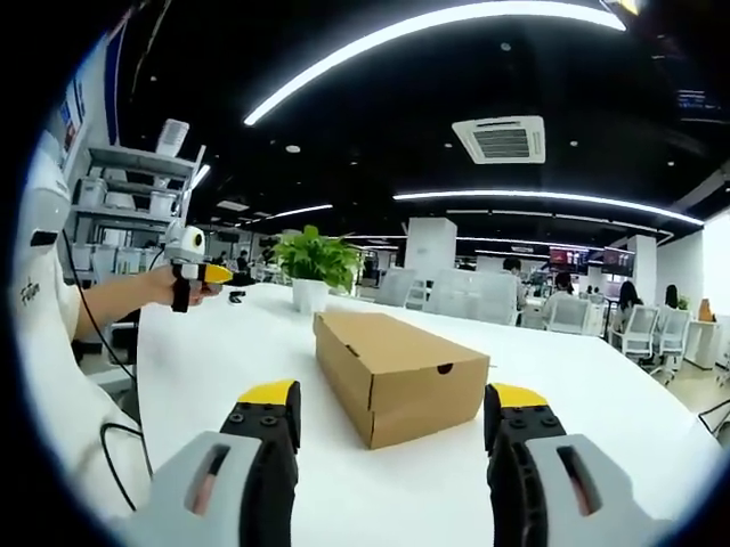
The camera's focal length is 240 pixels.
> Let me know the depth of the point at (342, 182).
around 4.13 m
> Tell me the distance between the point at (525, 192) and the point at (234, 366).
around 4.20 m
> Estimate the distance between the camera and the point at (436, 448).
around 0.21 m
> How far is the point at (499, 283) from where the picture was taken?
around 1.12 m
